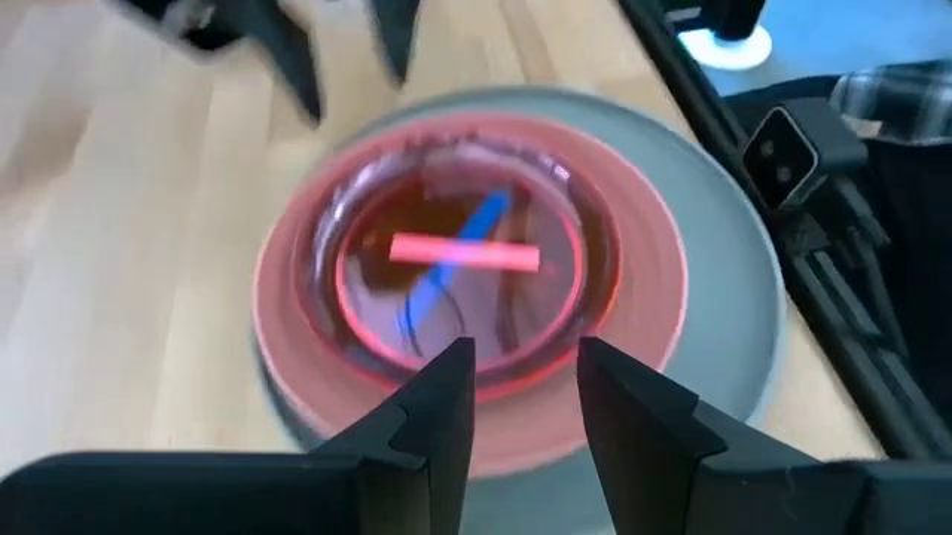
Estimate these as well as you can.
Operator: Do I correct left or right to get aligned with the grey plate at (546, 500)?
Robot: Right.
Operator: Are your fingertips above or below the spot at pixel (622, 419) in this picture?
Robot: In the picture, the fingertips are above the spot at pixel (622, 419).
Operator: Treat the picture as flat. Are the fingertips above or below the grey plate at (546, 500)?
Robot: The fingertips appear above the grey plate at (546, 500) in the picture.
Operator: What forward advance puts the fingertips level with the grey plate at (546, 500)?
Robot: Estimated 55 mm.
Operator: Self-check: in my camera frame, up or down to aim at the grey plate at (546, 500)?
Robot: I'd say down.
